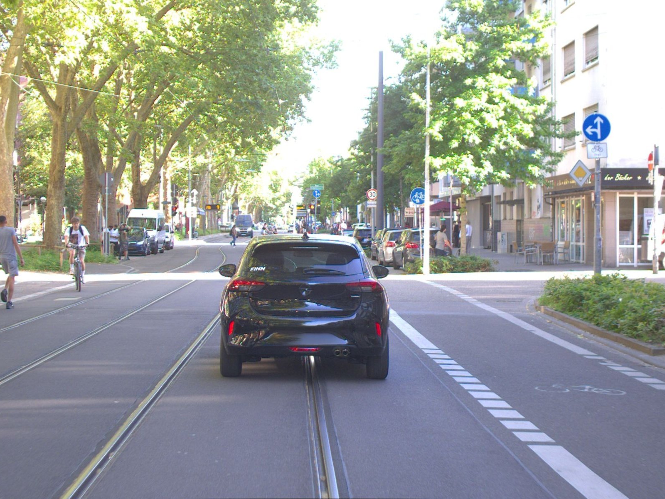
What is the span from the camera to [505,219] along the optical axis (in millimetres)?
79087

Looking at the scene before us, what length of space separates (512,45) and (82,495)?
4177 cm

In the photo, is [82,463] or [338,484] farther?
[82,463]

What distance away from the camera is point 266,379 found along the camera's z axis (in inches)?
560

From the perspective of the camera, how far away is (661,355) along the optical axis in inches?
737

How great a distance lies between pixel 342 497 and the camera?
8088 mm

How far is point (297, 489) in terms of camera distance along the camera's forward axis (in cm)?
837

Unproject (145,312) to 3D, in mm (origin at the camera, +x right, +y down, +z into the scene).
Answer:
(-3333, 1104, 25331)

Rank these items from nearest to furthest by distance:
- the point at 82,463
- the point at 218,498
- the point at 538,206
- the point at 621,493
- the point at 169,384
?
1. the point at 218,498
2. the point at 621,493
3. the point at 82,463
4. the point at 169,384
5. the point at 538,206

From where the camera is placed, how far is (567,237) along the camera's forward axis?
57860mm

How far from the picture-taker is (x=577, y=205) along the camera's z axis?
55.8 meters

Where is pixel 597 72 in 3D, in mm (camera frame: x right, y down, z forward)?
(9763, -6479, 52549)

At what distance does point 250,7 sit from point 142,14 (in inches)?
304

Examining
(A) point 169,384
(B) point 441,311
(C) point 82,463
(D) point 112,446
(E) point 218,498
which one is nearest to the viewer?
(E) point 218,498

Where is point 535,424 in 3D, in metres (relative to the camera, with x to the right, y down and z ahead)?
(1.66, 1.42, 11.66)

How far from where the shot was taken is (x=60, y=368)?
1521 cm

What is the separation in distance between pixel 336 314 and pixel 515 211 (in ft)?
198

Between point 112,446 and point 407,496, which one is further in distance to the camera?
point 112,446

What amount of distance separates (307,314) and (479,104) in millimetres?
33860

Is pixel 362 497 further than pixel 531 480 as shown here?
No

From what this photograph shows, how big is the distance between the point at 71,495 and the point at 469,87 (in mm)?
41008

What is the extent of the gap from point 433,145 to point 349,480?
3973 cm

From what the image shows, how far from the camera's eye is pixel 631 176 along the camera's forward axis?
4835cm
